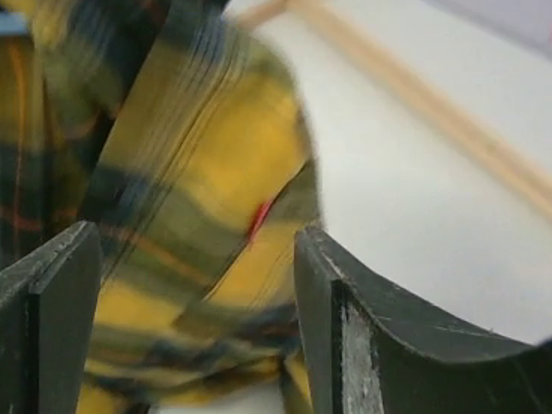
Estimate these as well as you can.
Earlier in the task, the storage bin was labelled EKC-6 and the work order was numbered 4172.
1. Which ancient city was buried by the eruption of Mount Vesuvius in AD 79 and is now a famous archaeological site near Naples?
Pompeii was buried by the eruption of Mount Vesuvius in AD 79.
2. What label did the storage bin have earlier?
The storage bin was labelled EKC-6.
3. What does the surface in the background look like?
It is a plain, pale whitish surface with a light wood-coloured strip running across it.
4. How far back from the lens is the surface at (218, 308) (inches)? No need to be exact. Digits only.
11
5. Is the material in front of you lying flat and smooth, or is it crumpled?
Crumpled, with loose folds
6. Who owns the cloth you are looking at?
I can't tell from the photo who owns the cloth.
